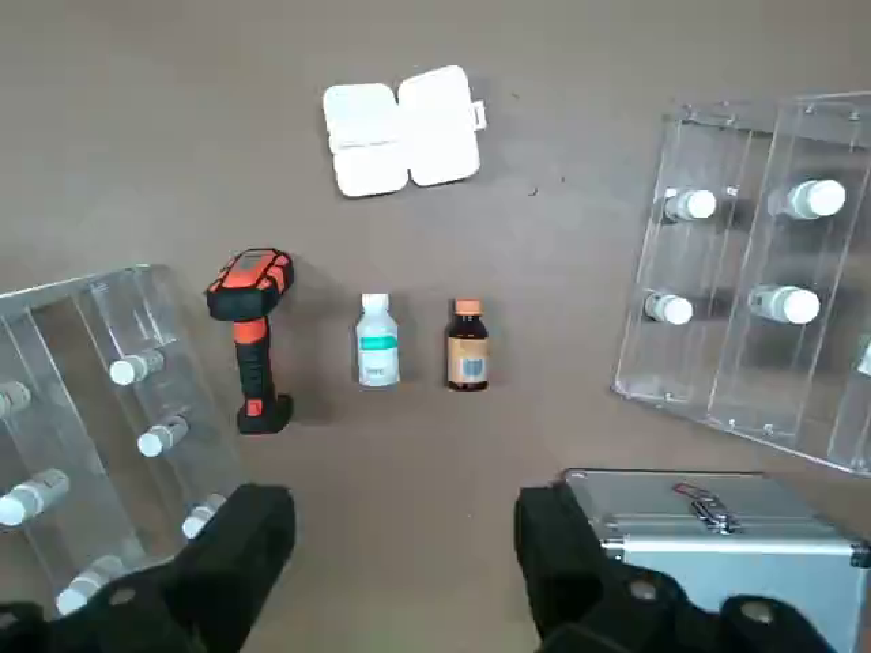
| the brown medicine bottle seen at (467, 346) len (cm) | 9.8 |
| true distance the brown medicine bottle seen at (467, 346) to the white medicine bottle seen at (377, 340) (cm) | 9.6 |
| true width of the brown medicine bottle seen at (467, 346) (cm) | 4.6 |
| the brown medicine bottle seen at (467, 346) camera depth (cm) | 56.2 |
